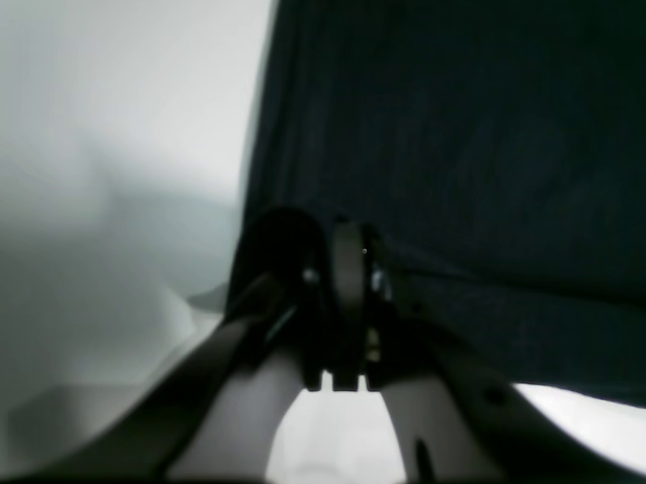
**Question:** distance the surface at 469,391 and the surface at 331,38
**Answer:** I'd say 195 millimeters.

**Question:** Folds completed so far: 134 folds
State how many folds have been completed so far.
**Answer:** 134 folds

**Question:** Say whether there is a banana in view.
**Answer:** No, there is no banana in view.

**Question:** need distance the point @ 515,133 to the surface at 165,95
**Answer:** Roughly 180 millimeters in a straight line.

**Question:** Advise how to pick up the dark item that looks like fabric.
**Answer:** Pinch an edge and lift gently.

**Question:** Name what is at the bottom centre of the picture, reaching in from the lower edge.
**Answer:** a dark gripper

